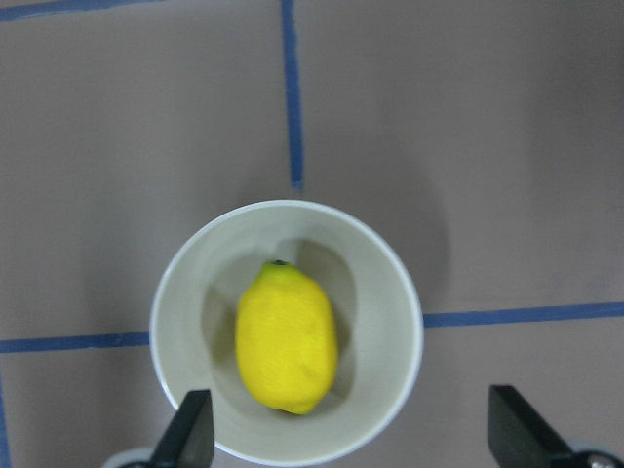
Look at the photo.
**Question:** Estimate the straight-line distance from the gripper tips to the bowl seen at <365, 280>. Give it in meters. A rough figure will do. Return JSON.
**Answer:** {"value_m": 0.15}

